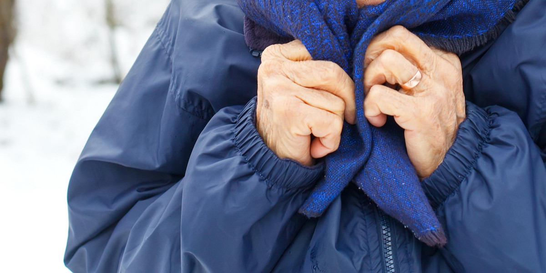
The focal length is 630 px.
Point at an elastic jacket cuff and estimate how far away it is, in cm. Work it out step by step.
Position in the image: (458, 156)
Edge pixels: (431, 204), (485, 110)
Span in pixels = sqrt((485 - 431)^2 + (204 - 110)^2) = 108 px
Physical span: about 8.5 cm
Distance = focal length * physical span / span in pixels = 630 * 8.5 / 108 = 49.6 cm
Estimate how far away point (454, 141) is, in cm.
50.1
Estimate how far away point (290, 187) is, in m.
0.522
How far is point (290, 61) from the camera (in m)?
0.507
